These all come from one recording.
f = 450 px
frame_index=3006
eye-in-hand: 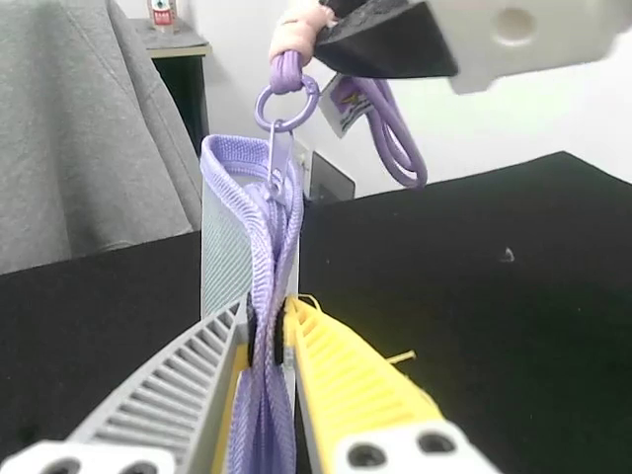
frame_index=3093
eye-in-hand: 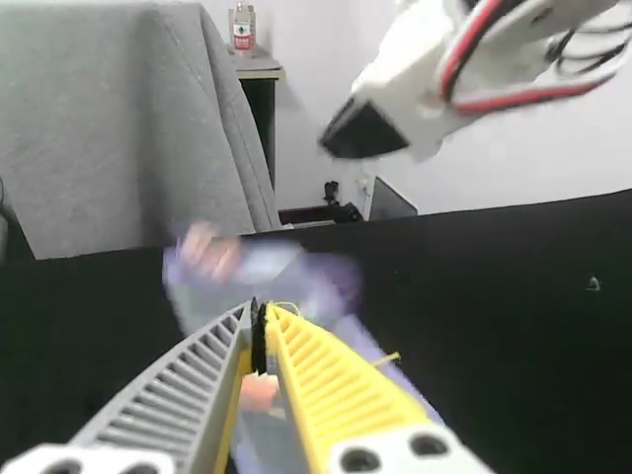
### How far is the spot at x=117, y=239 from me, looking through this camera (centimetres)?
I'd say 53.0 cm.

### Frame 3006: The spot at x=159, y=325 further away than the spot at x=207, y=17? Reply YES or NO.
NO.

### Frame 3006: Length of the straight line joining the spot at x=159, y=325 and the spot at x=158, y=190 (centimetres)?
Close to 21.5 cm.

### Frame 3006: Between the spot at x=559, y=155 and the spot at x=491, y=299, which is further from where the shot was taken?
The spot at x=559, y=155 is the farther one.

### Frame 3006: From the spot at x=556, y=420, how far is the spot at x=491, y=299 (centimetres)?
About 12.7 cm apart.

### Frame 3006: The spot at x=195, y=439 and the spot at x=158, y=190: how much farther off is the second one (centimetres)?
47.1 cm, approximately.

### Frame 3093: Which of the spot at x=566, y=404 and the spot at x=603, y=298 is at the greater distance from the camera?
The spot at x=603, y=298 is deeper.

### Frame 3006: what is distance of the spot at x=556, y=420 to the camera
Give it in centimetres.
32.9 cm or so.

